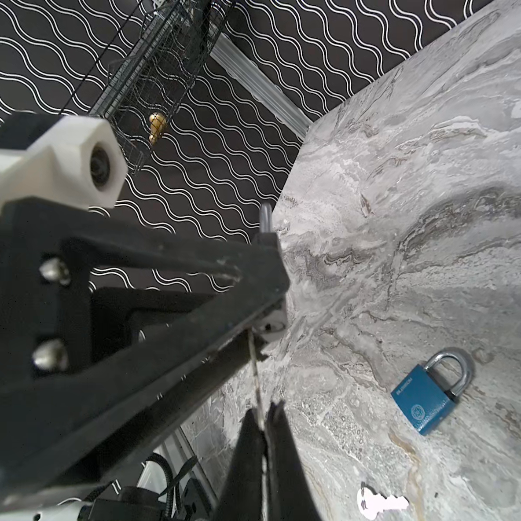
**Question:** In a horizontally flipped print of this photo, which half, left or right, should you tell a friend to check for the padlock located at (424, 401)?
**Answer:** Left.

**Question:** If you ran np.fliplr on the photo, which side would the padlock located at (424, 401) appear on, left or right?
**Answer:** Left.

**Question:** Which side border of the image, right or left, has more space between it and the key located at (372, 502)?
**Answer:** Left.

